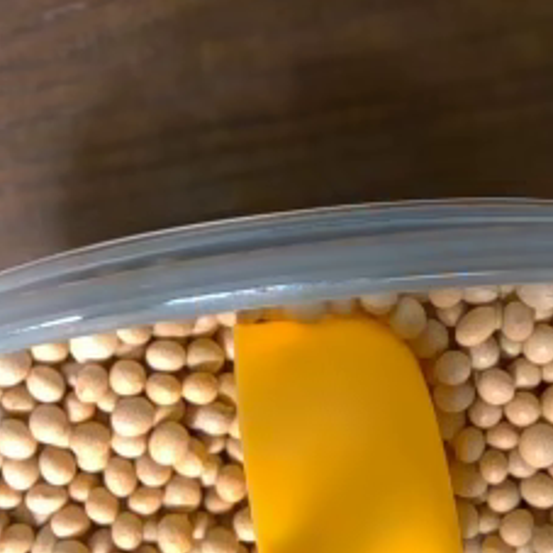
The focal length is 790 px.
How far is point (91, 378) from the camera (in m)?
0.14
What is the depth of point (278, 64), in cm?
17.2
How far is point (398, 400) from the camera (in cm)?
13.0
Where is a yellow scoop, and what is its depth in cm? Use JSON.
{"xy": [344, 451], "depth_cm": 12.6}
